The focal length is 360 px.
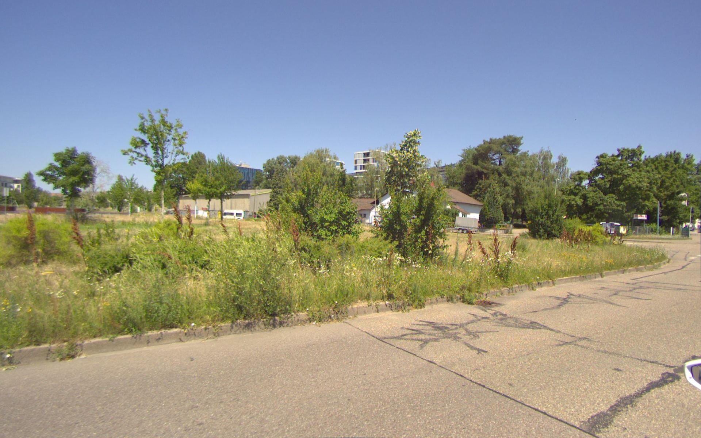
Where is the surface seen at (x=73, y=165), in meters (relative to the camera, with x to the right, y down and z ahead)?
(-20.63, -3.95, 26.48)

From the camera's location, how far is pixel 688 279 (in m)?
10.4

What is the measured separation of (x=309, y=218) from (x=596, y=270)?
30.2 ft

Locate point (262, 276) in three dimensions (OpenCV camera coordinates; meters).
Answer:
(-1.35, 0.79, 5.38)

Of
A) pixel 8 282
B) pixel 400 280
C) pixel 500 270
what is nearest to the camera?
pixel 8 282

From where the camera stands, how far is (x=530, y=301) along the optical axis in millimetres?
7435

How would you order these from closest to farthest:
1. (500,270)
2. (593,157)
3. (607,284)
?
(500,270)
(607,284)
(593,157)

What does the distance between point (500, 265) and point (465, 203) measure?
61085 millimetres

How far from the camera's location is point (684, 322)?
19.3ft

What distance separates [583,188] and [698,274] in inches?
1298

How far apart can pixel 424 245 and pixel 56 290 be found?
811cm

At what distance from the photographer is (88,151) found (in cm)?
2740

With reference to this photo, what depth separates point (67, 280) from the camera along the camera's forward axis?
5735 mm

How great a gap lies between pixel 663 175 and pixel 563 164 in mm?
35780

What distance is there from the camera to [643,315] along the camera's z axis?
6.27m

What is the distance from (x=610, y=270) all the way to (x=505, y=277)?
5.96 m

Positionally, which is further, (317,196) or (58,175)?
(58,175)

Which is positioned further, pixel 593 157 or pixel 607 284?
pixel 593 157

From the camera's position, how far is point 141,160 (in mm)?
16323

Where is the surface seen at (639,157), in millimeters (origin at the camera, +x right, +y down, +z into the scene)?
(37717, -8161, 47308)

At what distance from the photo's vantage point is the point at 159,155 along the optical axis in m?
16.6

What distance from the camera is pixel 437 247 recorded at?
34.4ft

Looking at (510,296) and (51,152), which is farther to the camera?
(51,152)
